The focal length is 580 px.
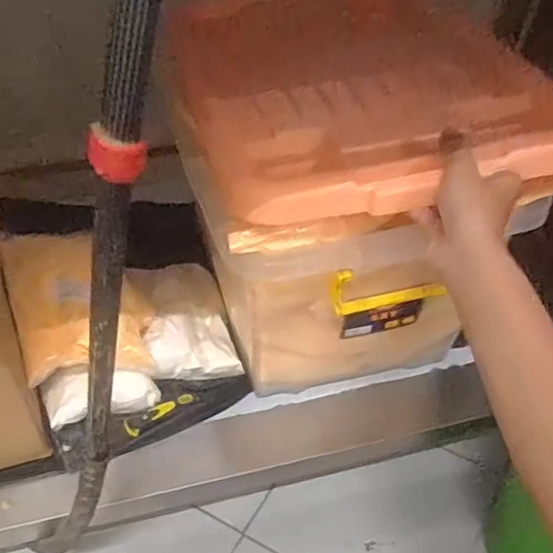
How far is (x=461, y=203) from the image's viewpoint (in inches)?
20.39

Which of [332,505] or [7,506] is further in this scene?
[332,505]

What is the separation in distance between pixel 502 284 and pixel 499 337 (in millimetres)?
42

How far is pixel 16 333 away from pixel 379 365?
19.44 inches

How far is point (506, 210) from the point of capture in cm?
52.7

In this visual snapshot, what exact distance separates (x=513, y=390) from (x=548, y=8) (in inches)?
30.60

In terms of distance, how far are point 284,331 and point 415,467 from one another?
0.35m

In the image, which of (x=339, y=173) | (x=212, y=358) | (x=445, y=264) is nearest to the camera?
(x=445, y=264)

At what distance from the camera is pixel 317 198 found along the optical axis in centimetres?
55.8

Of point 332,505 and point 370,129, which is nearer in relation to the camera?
point 370,129

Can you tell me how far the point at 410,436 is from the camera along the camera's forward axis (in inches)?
35.58

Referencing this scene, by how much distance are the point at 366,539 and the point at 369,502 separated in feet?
0.20

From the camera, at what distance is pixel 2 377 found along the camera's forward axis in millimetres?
597

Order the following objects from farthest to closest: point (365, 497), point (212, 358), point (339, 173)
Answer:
1. point (365, 497)
2. point (212, 358)
3. point (339, 173)

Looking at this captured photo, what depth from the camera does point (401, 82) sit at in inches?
28.67

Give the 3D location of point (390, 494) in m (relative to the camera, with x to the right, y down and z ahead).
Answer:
(0.178, 0.344, 0.873)

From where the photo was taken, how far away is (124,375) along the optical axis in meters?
0.75

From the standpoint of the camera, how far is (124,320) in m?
0.73

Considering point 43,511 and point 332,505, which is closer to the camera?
point 43,511

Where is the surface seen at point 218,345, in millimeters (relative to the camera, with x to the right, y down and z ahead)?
(-84, 103, 810)

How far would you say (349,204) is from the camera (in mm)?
558

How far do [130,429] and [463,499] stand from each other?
50.6 cm

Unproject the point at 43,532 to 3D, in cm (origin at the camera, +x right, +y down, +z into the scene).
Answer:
(-28.4, 30.9, 63.0)
